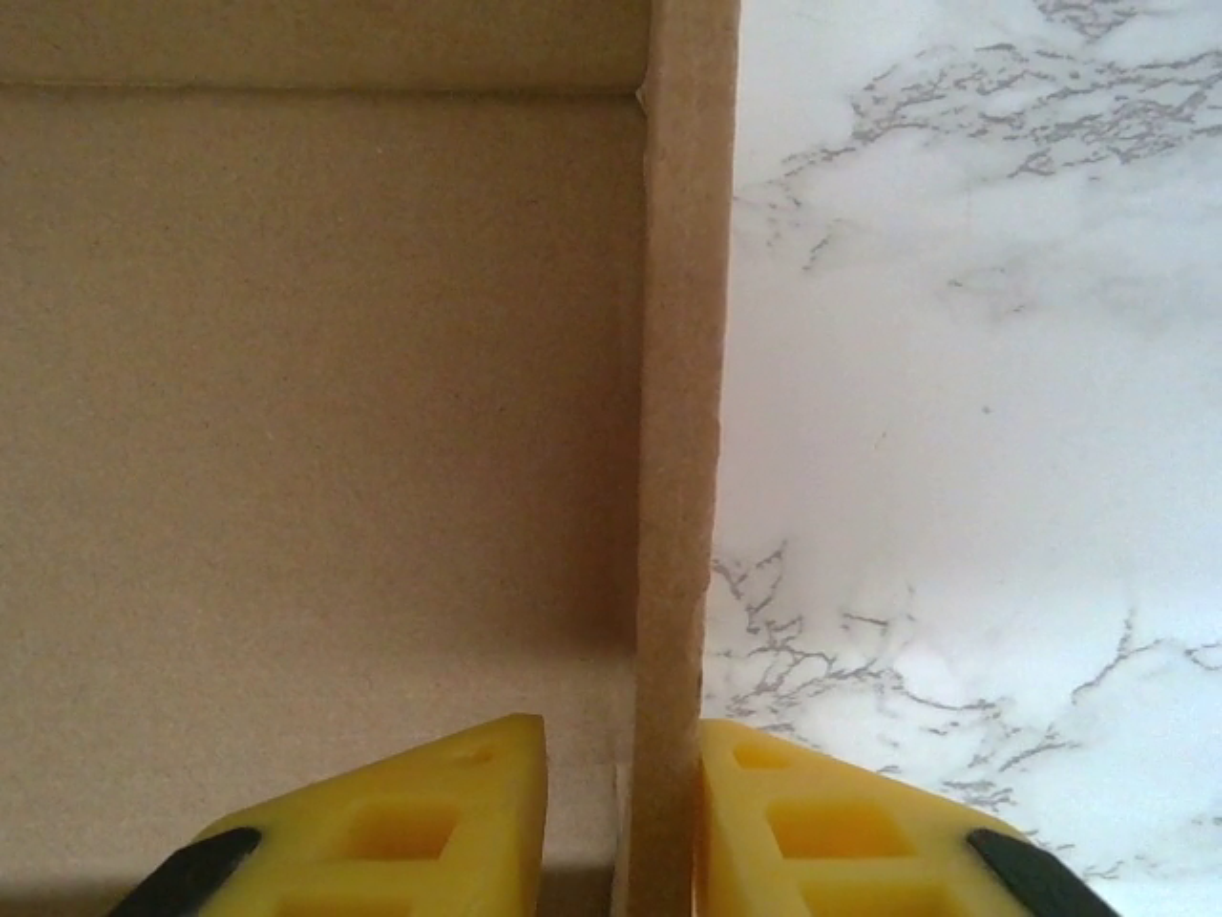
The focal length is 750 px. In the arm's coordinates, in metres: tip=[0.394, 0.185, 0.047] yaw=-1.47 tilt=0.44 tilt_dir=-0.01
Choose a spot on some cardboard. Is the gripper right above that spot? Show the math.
Cardboard: at (363, 339)
Spot straight below the gripper: (615, 754)
Error right in the image ≈ -0.039 m
Error up in the image ≈ 0.056 m
Image right, in the arm's axes = (cos(yaw), sin(yaw)) = (cos(-1.47), sin(-1.47)) = (0.101, -0.995)
Image up, in the arm's axes = (-sin(yaw), cos(yaw)) = (0.995, 0.101)
Move = error right × image right + error up × image up = -0.039 × (0.101, -0.995) + 0.056 × (0.995, 0.101) = (0.052, 0.044) m
Goal = tip + move = (0.394, 0.185) + (0.052, 0.044) = (0.446, 0.229) m
Length of the move = √(0.052² + 0.044²) = 0.068 m
Lined up (within 0.02 m)? 0.068 ≥ 0.02, so no
